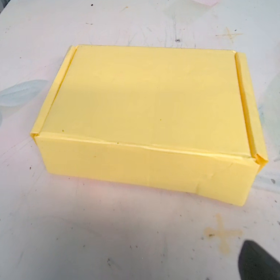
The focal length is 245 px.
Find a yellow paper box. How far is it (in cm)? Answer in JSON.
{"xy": [150, 115], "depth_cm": 17.5}
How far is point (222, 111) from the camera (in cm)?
17.1
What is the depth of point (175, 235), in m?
0.17
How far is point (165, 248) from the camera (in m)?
0.16
